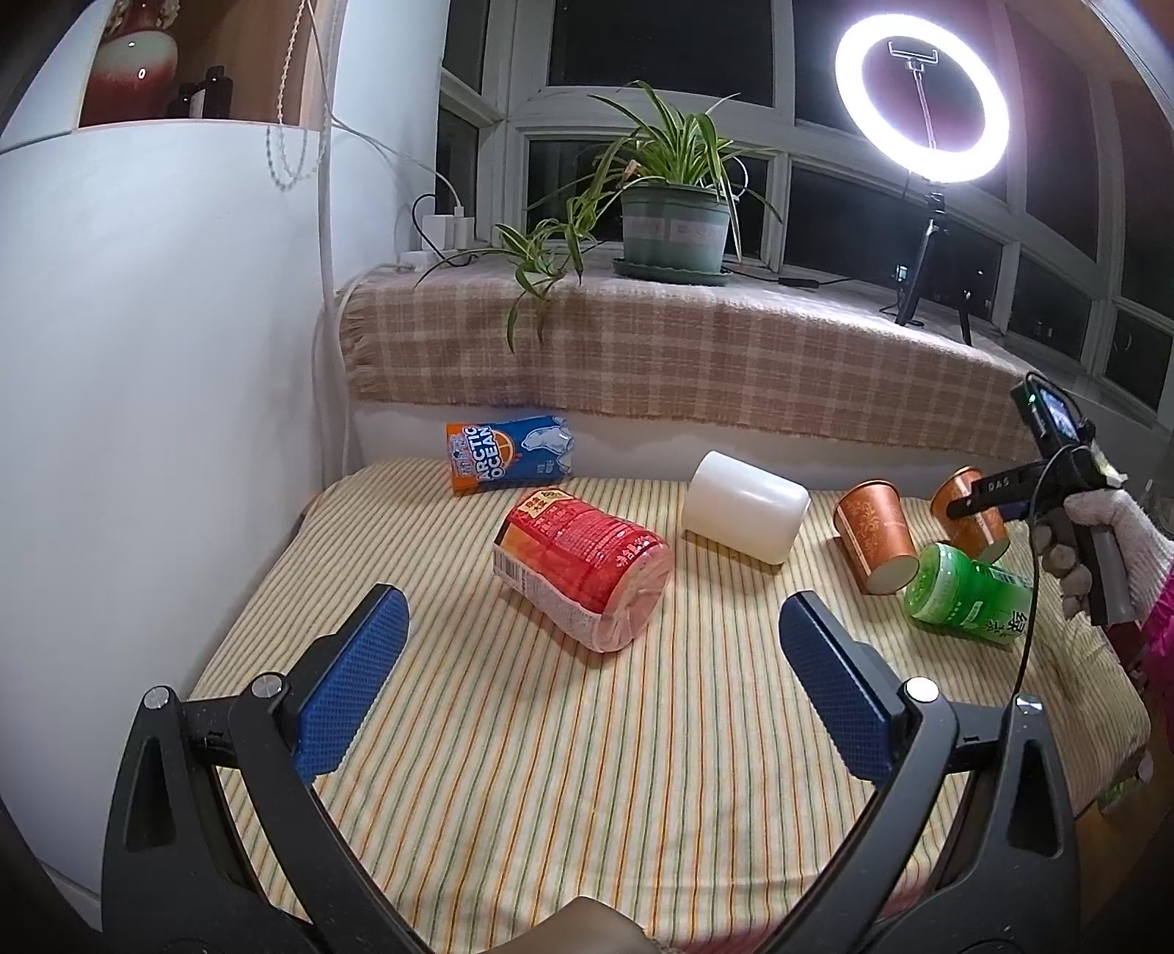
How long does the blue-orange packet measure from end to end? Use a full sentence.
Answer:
At full length, the blue-orange packet measures close to 11.8cm.
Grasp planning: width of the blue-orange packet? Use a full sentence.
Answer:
Width-wise, the blue-orange packet comes in at 6.1cm.
